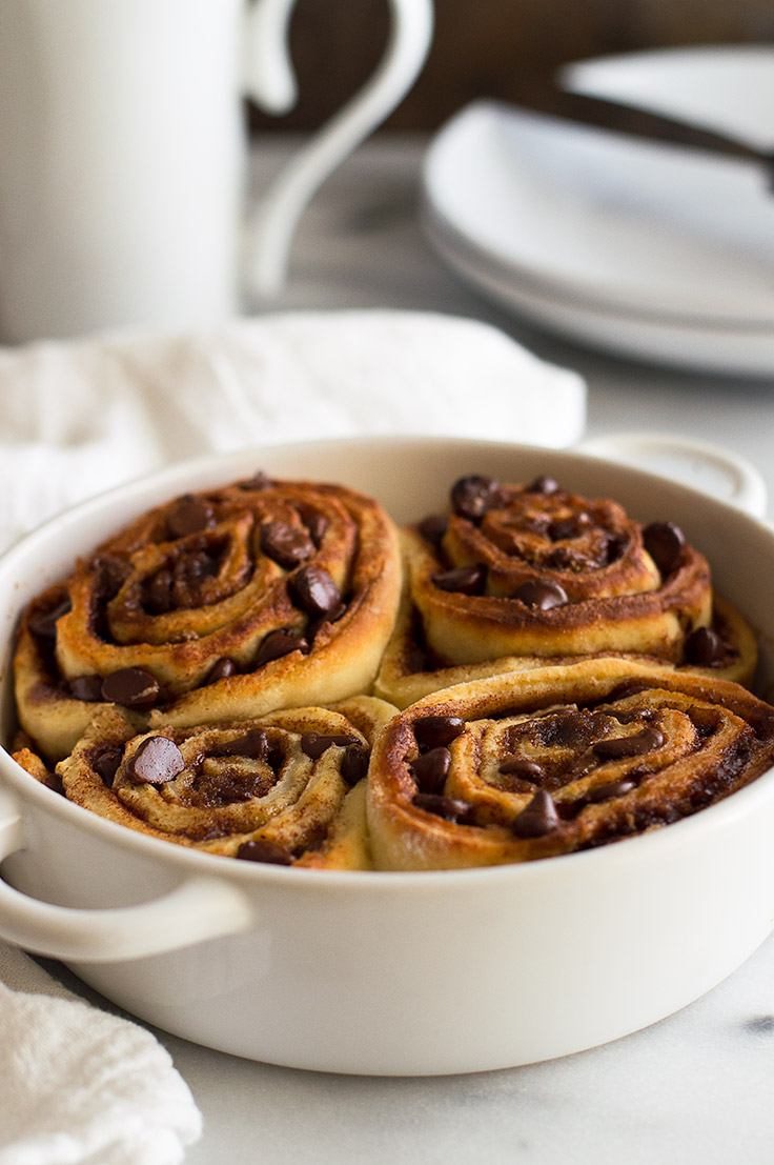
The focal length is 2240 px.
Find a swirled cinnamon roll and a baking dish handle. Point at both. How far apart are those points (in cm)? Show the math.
Swirled cinnamon roll: pixel (214, 610), depth ≈ 52.5 cm
Baking dish handle: pixel (687, 465), depth ≈ 61.6 cm
Difference in the image plane ≈ 12.9 cm
Depth difference = 61.6 - 52.5 = 9.1 cm
Total distance = sqrt(difference in the image plane^2 + depth difference^2) = sqrt(12.9^2 + 9.1^2) = 15.8 cm
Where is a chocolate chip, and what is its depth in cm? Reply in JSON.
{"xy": [629, 744], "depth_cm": 47.2}
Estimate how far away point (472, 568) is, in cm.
54.1
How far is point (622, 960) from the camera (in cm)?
44.1
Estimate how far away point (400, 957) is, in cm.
43.1
